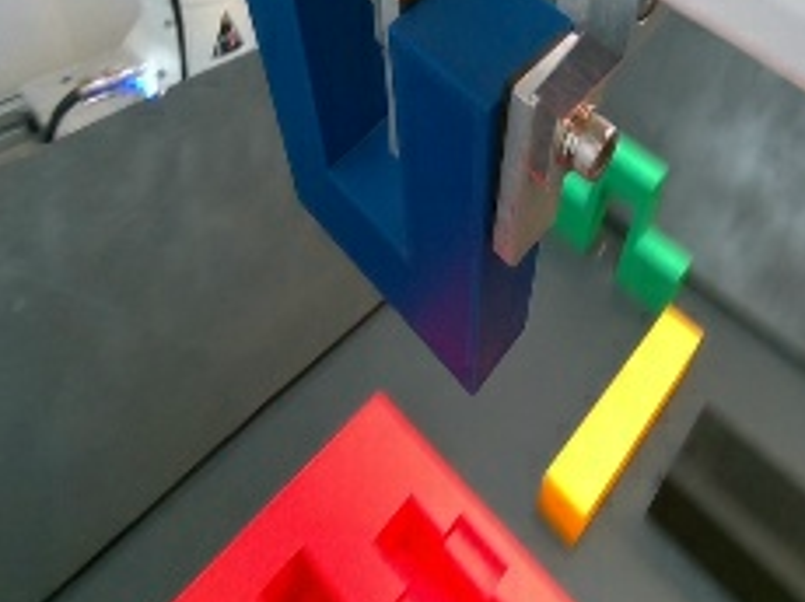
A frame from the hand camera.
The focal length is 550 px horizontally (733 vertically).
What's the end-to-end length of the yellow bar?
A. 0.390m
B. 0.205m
B
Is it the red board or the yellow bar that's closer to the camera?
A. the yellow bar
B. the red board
B
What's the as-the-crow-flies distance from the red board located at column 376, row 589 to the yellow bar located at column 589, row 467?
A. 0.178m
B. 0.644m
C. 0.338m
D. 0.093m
A
